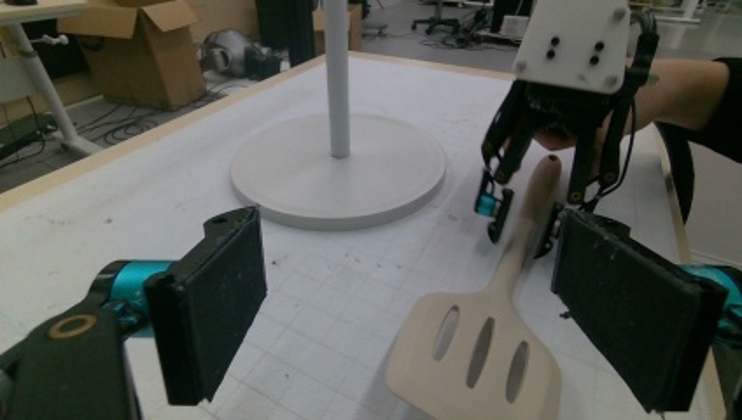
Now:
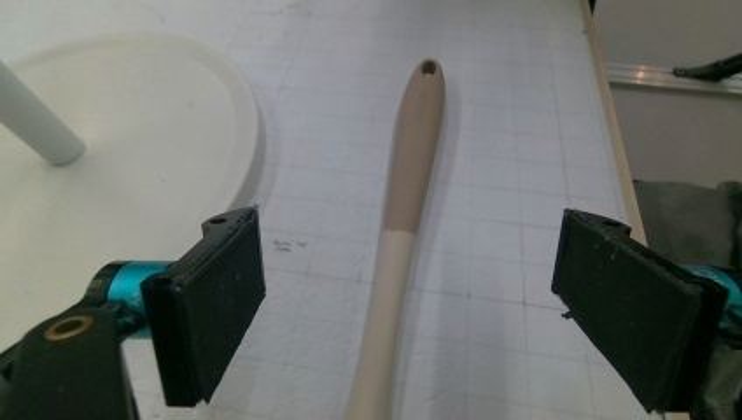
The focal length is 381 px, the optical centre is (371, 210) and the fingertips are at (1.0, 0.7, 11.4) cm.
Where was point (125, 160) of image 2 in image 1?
[370, 163]
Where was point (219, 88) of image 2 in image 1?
[424, 145]
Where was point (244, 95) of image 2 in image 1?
[438, 151]
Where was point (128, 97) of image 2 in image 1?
[373, 139]
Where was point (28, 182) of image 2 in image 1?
[320, 162]
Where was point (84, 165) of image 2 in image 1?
[348, 161]
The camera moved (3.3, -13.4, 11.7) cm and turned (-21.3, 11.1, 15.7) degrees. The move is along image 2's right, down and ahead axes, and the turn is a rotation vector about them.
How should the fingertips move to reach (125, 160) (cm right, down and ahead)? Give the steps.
Same point in image 1: (370, 163)
Lens distortion: small
Without the rotation = (370, 163) rotated by (21.3, -11.1, -15.7) degrees = (254, 16)
Parallax in y = 16 − 160 = -144 px
Pixels from centre = 16 − 210 = -194 px
Depth = (focal length × move down − pixels from centre × move ahead) ÷ parallax = (381 × (-13.4) − (-194) × 11.7) ÷ (-144) = (-5105.4 − (-2269.8)) ÷ (-144) = -2835.6 ÷ (-144) = 19.7 cm
Right of the camera ≈ -12.9 cm
Down from the camera ≈ -2.6 cm
From the fingertips = (right, down, depth) − fingertips = (-12.9, -2.6, 19.7) − (1.0, 0.7, 11.4) = (-13.9, -3.3, 8.3) cm
Between the fingers? no
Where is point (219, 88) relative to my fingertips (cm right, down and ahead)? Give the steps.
Same point in image 1: (424, 145)
Lens distortion: small
Without the rotation = (424, 145) rotated by (21.3, -11.1, -15.7) degrees = (308, -20)
Parallax in y = -20 − 88 = -108 px
Pixels from centre = -20 − 210 = -230 px
Depth = (focal length × move down − pixels from centre × move ahead) ÷ parallax = (381 × (-13.4) − (-230) × 11.7) ÷ (-108) = (-5105.4 − (-2691)) ÷ (-108) = -2414.4 ÷ (-108) = 22.4 cm
Right of the camera = (x − centre x) × depth ÷ focal length = (219 − 371) × 22.4 ÷ 381 = -8.9 cm
Down from the camera = (y − centre y) × depth ÷ focal length = (88 − 210) × 22.4 ÷ 381 = -7.2 cm
From the fingertips = (right, down, depth) − fingertips = (-8.9, -7.2, 22.4) − (1.0, 0.7, 11.4) = (-9.9, -7.9, 11.0) cm
Between the fingers? no
